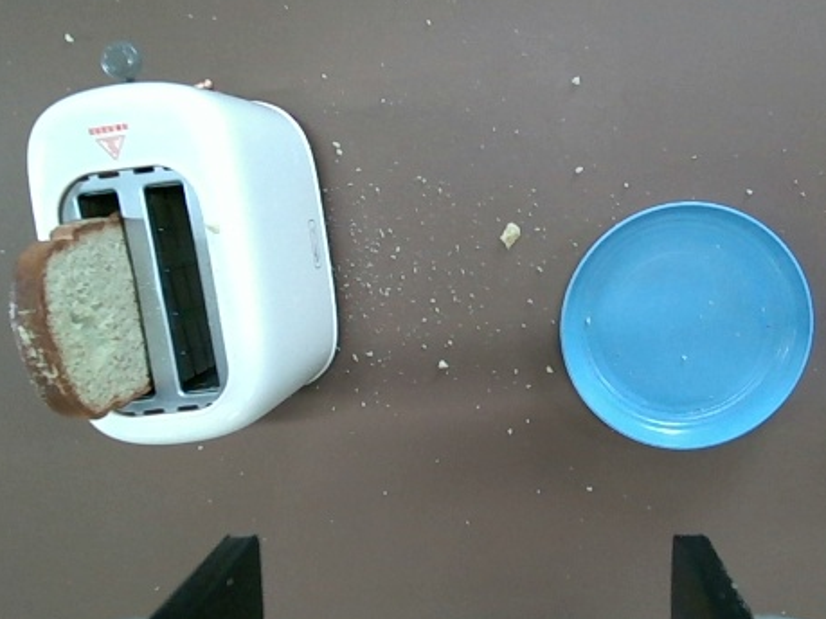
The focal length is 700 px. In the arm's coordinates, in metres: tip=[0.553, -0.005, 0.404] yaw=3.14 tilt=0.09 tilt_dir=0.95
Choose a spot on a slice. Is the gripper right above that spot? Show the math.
Slice: at (78, 324)
Where the gripper would land: (528, 281)
Error right in the image ≈ -0.234 m
Error up in the image ≈ 0.013 m (measured parallel to the ground, though from here the point appears below the landing spot)
Image right, in the arm's axes = (cos(yaw), sin(yaw)) = (cos(3.14), sin(3.14)) = (-1.000, 0.002)
Image up, in the arm's axes = (-sin(yaw), cos(yaw)) = (-0.002, -1.000)
Move = error right × image right + error up × image up = -0.234 × (-1.000, 0.002) + 0.013 × (-0.002, -1.000) = (0.234, -0.013) m
New position = tip + move = (0.553, -0.005) + (0.234, -0.013) = (0.787, -0.018) m
Distance to move = √(0.234² + (-0.013)²) = 0.234 m
Lined up (within 0.02 m)? 0.234 ≥ 0.02, so no
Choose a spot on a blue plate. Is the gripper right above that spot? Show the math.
Blue plate: at (684, 322)
Where the gripper would land: (528, 281)
Error right in the image ≈ 0.126 m
Error up in the image ≈ -0.035 m
Image right, in the arm's axes = (cos(yaw), sin(yaw)) = (cos(3.14), sin(3.14)) = (-1.000, 0.002)
Image up, in the arm's axes = (-sin(yaw), cos(yaw)) = (-0.002, -1.000)
Move = error right × image right + error up × image up = 0.126 × (-1.000, 0.002) + (-0.035) × (-0.002, -1.000) = (-0.126, 0.035) m
New position = tip + move = (0.553, -0.005) + (-0.126, 0.035) = (0.427, 0.030) m
Distance to move = √((-0.126)² + 0.035²) = 0.131 m
Lined up (within 0.02 m)? 0.131 ≥ 0.02, so no
